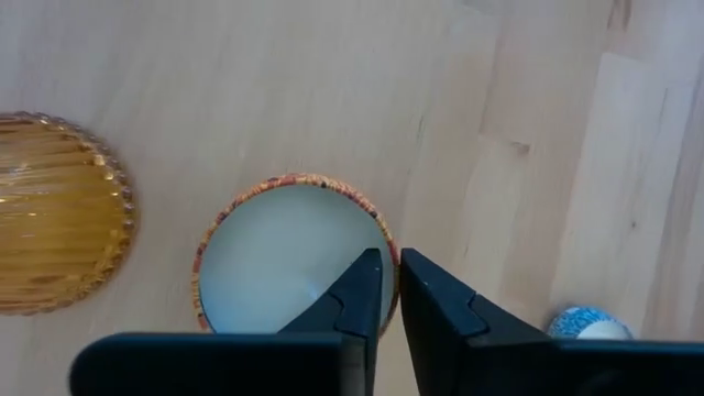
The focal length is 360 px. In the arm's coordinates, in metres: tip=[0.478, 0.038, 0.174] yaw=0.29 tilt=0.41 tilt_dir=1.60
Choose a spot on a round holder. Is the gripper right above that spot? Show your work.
Round holder: pixel (282, 245)
Going straight down, the gripper lands at: (344, 235)
Offset right in the image ≈ -0.032 m
Offset up in the image ≈ 0.006 m, after correcting for the viewing angle (in raw pixels, the point is below the landing spot)
Image right, in the arm's axes = (cos(yaw), sin(yaw)) = (cos(0.29), sin(0.29)) = (0.958, 0.286)
Image up, in the arm's axes = (-sin(yaw), cos(yaw)) = (-0.286, 0.958)
Move = offset right × image right + offset up × image up = -0.032 × (0.958, 0.286) + 0.006 × (-0.286, 0.958) = (-0.032, -0.003) m
Target = tip + move = (0.478, 0.038) + (-0.032, -0.003) = (0.446, 0.035) m
Distance to move = √((-0.032)² + (-0.003)²) = 0.032 m
Lined up (within 0.02 m)? 0.032 ≥ 0.02, so no
